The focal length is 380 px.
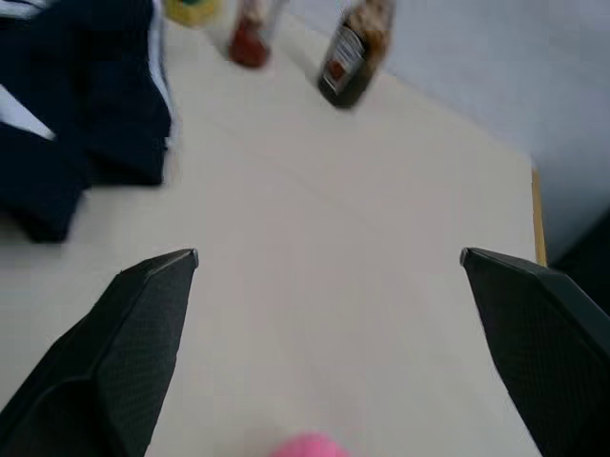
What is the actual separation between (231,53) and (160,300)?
0.479m

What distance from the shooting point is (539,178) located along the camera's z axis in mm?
648

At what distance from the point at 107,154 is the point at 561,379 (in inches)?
11.95

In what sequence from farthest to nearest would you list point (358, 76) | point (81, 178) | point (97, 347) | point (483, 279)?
point (358, 76) → point (81, 178) → point (483, 279) → point (97, 347)

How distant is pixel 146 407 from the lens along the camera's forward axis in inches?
2.77

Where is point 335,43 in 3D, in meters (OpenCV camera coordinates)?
(0.046, -0.236, 0.477)

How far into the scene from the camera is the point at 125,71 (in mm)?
326

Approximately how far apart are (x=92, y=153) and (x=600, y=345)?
1.024ft

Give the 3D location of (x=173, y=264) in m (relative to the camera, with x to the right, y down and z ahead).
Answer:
(-0.029, 0.008, 0.087)

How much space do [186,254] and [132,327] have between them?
0.110 ft

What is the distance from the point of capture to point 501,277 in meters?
0.084

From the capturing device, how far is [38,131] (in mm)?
252

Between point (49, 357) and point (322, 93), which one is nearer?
point (49, 357)

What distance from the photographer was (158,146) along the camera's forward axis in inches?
12.21

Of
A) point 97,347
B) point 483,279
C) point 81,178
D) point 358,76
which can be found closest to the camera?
point 97,347

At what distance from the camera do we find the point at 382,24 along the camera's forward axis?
43.7 centimetres

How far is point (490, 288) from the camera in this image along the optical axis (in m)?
0.089

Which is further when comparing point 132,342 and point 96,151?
point 96,151

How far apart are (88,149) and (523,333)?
11.81 inches

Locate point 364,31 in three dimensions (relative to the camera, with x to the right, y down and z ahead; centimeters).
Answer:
(7.7, -23.3, 44.2)

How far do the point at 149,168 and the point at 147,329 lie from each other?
25.8 centimetres

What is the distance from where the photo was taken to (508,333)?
3.18 inches
